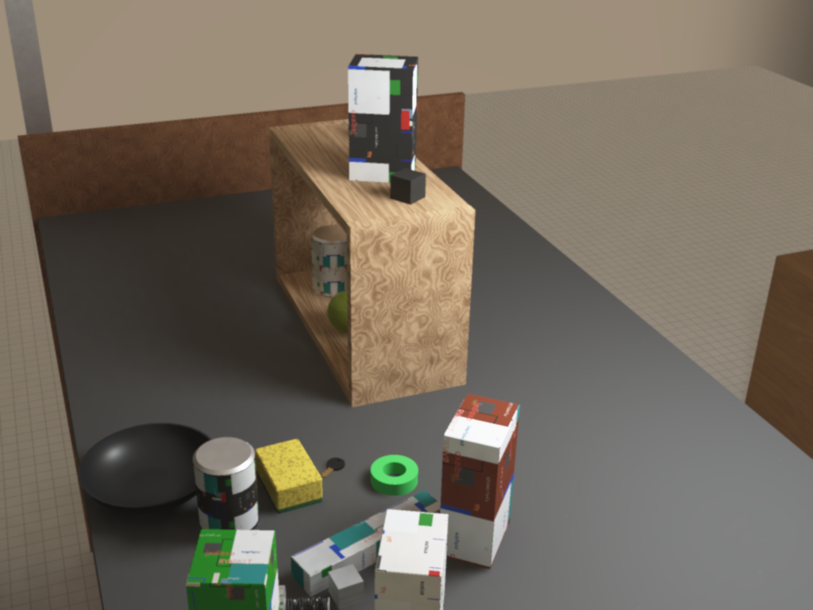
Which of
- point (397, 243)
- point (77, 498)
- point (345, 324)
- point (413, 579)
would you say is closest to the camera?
point (413, 579)

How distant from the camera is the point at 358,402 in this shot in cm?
149.0

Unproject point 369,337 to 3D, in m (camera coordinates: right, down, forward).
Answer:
(-0.053, 0.048, 1.445)

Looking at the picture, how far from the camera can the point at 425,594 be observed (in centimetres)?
97.9

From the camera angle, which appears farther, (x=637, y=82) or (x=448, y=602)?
(x=637, y=82)

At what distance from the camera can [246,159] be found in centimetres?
219.0

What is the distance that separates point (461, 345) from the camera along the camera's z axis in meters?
1.512

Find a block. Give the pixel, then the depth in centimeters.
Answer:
[345, 586], 112.4 centimeters

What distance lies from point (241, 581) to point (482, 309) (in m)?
0.942

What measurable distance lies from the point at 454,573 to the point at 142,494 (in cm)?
42.3

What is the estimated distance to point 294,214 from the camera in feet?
5.862

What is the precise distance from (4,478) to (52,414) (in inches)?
12.35

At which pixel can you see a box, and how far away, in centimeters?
(382, 116), 144.9 centimeters

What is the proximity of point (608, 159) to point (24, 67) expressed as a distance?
11.367ft

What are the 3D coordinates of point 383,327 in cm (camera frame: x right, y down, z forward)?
(-3.3, 3.3, 144.5)

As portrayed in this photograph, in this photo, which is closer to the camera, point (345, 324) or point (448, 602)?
point (448, 602)

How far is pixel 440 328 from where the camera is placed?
4.866 feet

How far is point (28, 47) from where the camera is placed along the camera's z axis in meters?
2.172

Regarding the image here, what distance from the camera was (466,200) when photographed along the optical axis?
220.4 centimetres
